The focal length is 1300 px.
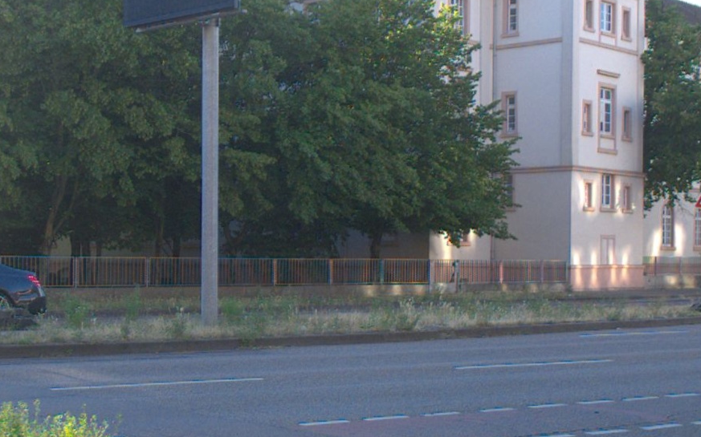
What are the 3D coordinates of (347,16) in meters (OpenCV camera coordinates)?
(-0.10, -5.87, 39.79)

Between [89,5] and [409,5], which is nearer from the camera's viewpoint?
[89,5]

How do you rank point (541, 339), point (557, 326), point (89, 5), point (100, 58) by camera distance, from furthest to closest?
point (89, 5) → point (100, 58) → point (557, 326) → point (541, 339)

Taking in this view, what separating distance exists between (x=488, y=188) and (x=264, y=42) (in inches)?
466

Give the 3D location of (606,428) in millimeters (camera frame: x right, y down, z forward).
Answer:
(2265, 1780, 11600)

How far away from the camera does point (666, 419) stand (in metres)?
12.1

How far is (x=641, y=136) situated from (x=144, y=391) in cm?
4611

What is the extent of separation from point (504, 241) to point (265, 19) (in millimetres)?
19626

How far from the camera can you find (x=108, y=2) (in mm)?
35090

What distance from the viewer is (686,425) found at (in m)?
11.9

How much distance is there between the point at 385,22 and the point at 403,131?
4.79 meters

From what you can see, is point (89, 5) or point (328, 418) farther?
point (89, 5)

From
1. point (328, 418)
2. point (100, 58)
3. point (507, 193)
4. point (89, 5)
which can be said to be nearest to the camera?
point (328, 418)

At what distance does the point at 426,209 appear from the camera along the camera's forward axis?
4397 cm

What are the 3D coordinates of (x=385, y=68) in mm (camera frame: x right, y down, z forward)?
(1135, -4718, 43114)

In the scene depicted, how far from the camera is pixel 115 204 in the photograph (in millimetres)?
39013

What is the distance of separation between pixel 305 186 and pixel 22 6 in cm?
925

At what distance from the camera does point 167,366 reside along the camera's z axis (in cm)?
1591

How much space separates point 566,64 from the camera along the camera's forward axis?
52.8 meters

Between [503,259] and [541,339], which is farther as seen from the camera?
[503,259]

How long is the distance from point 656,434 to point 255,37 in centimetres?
2931

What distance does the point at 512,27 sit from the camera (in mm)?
54865

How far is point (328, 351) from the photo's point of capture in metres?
18.1
